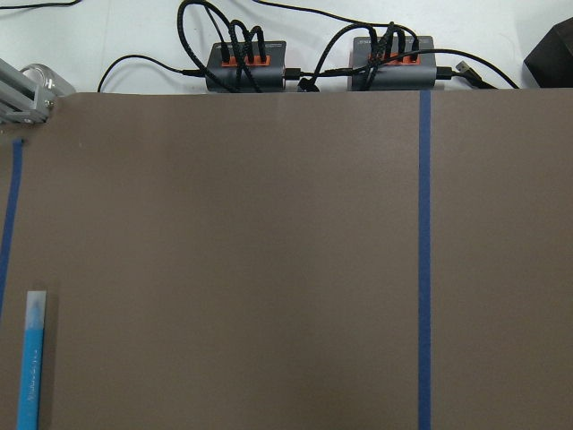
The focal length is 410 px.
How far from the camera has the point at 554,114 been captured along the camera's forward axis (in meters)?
0.377

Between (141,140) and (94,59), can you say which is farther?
(94,59)

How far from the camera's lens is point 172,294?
38.3cm

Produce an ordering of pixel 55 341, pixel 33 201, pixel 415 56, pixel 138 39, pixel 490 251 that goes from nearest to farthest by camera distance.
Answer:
pixel 490 251 → pixel 55 341 → pixel 33 201 → pixel 415 56 → pixel 138 39

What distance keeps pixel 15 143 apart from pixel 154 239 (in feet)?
0.597

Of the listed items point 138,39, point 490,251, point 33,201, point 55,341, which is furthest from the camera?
point 138,39

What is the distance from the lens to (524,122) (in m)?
0.378

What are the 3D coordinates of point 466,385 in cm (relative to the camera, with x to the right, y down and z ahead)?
(15.1, 14.4, 34.4)

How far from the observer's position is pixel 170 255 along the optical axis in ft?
1.276

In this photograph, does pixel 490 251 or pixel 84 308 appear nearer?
pixel 490 251

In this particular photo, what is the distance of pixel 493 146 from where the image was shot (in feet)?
1.237

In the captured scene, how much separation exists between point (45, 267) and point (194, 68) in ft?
0.986

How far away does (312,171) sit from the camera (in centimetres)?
39.0

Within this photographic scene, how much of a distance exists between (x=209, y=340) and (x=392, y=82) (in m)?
0.340

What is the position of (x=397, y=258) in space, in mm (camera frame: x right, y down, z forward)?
(98, 40, 368)

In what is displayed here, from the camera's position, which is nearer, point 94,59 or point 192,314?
point 192,314

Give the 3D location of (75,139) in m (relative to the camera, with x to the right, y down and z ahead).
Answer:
(-0.214, -0.075, 0.418)

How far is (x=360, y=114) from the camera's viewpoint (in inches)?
15.53

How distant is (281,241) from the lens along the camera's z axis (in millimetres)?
381

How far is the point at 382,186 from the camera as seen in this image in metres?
0.381

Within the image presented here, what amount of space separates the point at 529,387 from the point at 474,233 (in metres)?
0.133

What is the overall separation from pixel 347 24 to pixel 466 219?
30.4cm

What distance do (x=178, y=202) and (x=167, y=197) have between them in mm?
12
